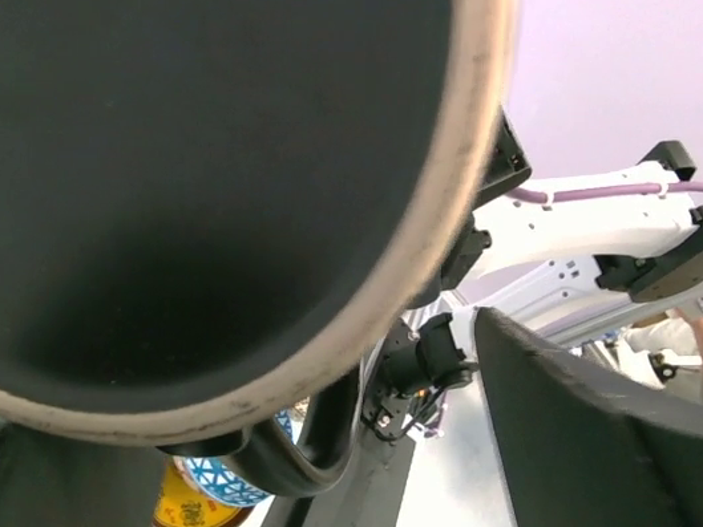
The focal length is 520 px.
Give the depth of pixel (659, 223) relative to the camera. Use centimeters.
Pixel (659, 223) sits about 38.2 centimeters away.
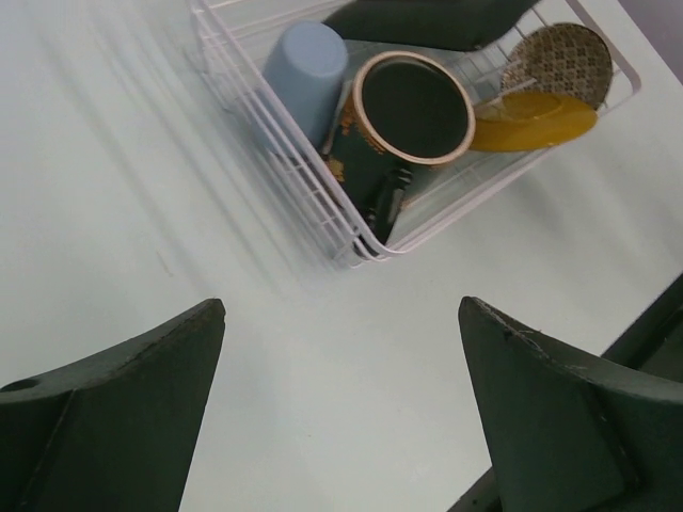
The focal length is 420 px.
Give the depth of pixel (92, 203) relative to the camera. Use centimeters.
Pixel (92, 203) sits about 34.5 centimeters away.
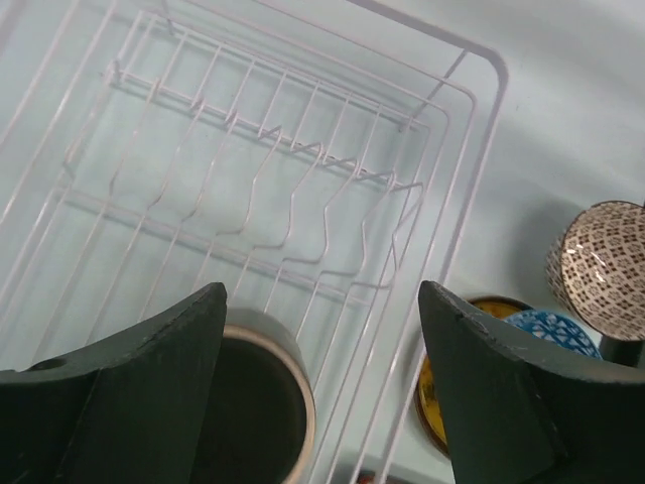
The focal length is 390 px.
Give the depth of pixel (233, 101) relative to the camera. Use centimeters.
Pixel (233, 101) sits about 34.8 centimeters away.
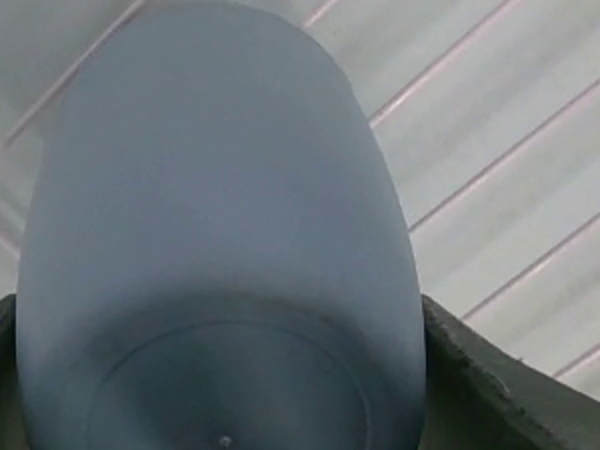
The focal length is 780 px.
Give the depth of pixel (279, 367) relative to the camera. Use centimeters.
Pixel (279, 367) sits about 9.7 centimeters away.
